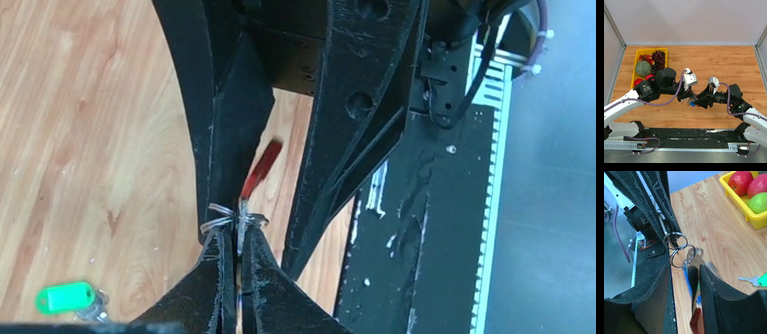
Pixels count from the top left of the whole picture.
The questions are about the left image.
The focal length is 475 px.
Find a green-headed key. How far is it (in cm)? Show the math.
Position in the image: (66, 298)
Edge pixels: (37, 294), (105, 304)
Span in pixels = sqrt((105 - 37)^2 + (304 - 294)^2) = 69 px
Real span ≈ 5.7 cm
Distance = focal length * real span / span in pixels = 475 * 5.7 / 69 = 39.2 cm
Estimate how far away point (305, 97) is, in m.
0.45
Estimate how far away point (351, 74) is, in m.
0.14
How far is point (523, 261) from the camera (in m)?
0.42
